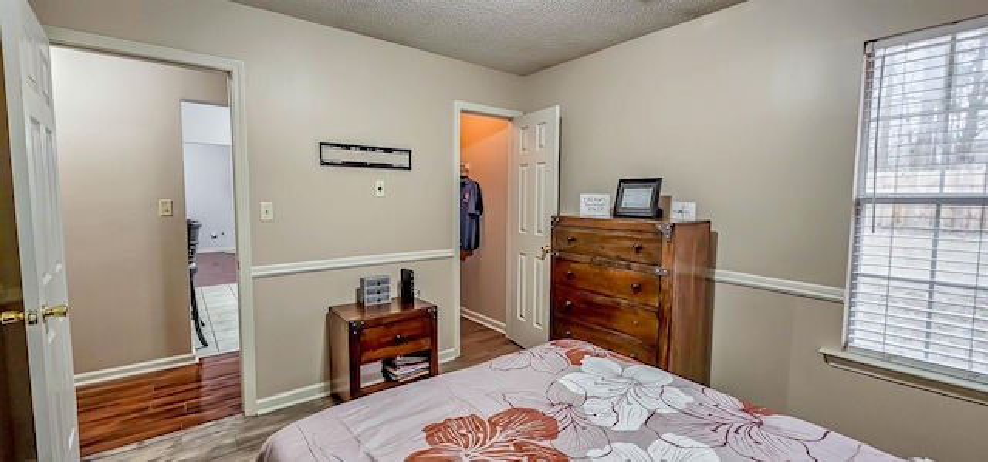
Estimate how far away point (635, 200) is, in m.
2.624
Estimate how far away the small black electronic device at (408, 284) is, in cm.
289.8
